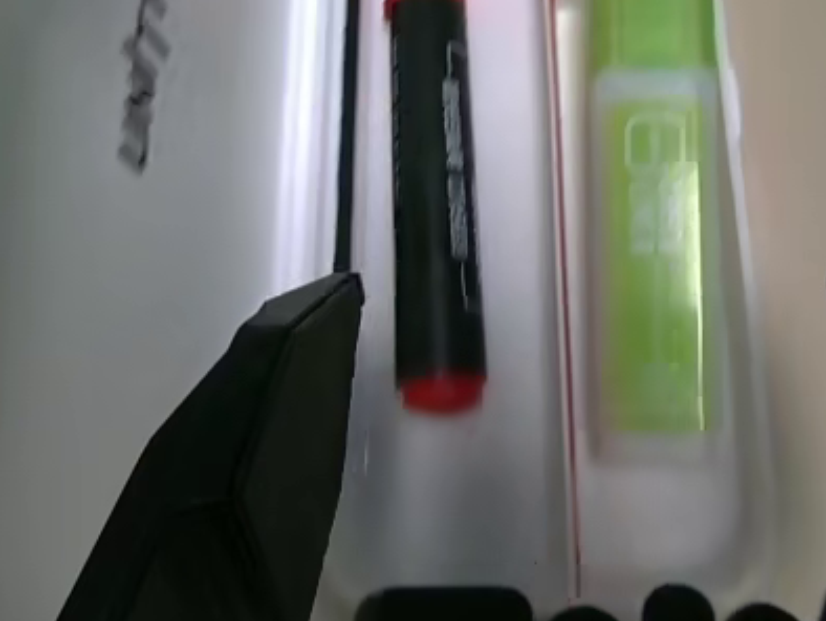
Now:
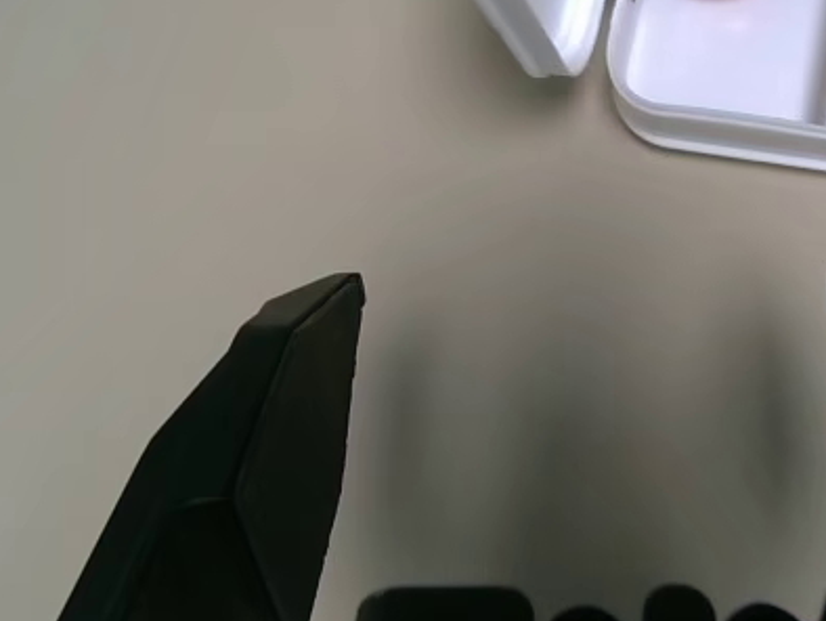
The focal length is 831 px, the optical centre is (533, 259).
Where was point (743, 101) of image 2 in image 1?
[484, 549]
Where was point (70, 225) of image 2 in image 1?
out of view
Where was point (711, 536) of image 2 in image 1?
out of view
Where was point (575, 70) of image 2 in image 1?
hidden
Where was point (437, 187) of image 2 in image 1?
out of view
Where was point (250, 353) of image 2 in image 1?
on the gripper
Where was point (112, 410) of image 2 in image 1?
out of view
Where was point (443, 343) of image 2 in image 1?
out of view
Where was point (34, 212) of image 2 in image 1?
out of view
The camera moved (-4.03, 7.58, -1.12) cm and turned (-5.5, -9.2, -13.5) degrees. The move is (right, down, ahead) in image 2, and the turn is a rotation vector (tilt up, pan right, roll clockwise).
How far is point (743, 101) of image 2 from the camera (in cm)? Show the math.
Match in image 1: (484, 549)
Lens distortion: small
With the camera's turn undone = (484, 549) rotated by (5.5, 9.2, 13.5) degrees = (561, 459)
Disparity in y = 459 − 101 = 358 px
Pixels from centre = 459 − 259 = 200 px
Depth = (focal length × move down − pixels from centre × move ahead) / disparity = (831 × 7.58 − 200 × (-1.12)) / 358 = (6298.98 − (-224)) / 358 = 6522.98 / 358 = 18.2 cm
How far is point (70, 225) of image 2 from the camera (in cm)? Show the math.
Match in image 1: out of view, so can't triangulate
Estimated depth ≈ 21.0 cm
